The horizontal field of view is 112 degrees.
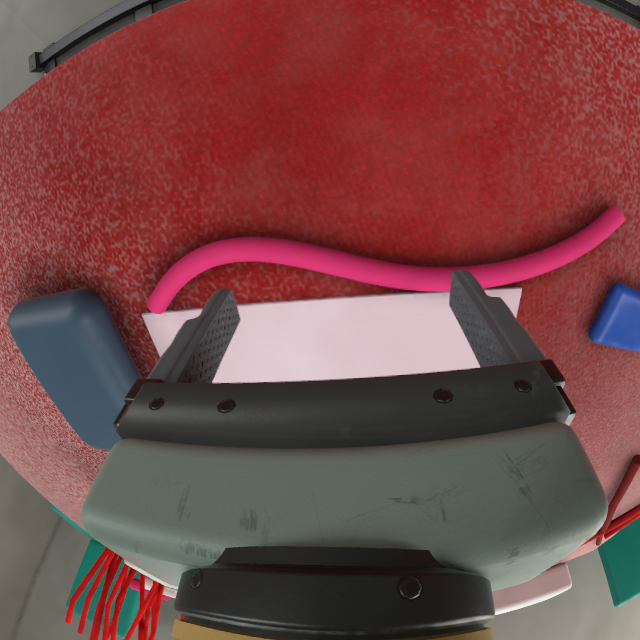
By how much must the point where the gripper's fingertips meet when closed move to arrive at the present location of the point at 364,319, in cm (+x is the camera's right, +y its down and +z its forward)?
(2.1, 1.2, 6.8)

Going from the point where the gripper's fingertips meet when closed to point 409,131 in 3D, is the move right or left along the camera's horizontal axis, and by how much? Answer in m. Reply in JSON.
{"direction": "right", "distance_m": 0.041}

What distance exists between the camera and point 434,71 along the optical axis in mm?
141

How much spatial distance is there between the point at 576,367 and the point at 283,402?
316 millimetres

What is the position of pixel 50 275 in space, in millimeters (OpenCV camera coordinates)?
(-250, -41, 229)

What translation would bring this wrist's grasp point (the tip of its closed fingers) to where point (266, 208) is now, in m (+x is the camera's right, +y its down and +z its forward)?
(-0.045, -0.058, 0.032)

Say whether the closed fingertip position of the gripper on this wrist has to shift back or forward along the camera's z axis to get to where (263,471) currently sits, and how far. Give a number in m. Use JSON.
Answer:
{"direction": "back", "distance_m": 0.106}

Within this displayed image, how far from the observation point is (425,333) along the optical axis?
235 mm

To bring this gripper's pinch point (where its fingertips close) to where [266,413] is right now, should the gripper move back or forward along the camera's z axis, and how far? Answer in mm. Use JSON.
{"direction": "back", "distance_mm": 92}

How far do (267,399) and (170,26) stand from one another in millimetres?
222

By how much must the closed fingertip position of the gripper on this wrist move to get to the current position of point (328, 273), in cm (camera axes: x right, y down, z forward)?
(-0.6, -1.7, 4.0)

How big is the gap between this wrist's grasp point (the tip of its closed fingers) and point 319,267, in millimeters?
42

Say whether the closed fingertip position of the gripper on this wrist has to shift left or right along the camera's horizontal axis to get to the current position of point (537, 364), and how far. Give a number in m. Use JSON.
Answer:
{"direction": "right", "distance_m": 0.045}

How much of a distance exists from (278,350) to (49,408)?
0.39 metres

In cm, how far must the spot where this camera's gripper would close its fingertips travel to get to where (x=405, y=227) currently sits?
7.1

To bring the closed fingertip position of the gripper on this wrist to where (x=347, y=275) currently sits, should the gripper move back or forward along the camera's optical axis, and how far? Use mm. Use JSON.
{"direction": "forward", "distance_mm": 38}

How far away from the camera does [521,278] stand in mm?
192

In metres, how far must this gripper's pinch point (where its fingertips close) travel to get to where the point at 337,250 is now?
0.05

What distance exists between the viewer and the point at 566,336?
0.23 m

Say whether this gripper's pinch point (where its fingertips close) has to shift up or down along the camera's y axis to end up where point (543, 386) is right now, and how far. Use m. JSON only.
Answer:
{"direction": "down", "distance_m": 0.028}
